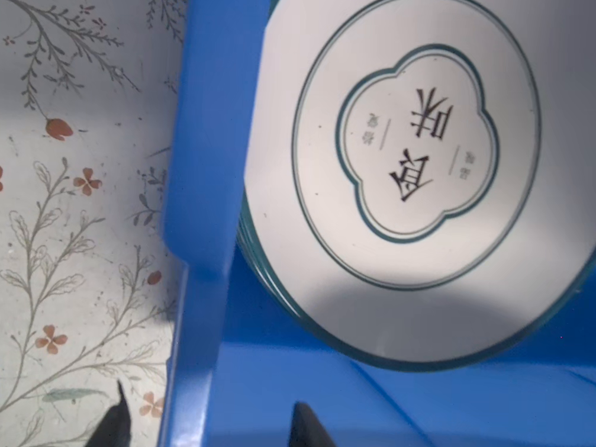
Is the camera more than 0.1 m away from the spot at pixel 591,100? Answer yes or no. yes
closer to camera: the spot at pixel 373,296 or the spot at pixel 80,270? spot at pixel 80,270
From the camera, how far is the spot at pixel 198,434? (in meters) 0.11
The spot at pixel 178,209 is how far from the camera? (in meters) 0.10
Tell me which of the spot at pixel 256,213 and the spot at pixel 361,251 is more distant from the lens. spot at pixel 361,251
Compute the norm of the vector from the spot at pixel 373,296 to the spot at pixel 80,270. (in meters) 0.14
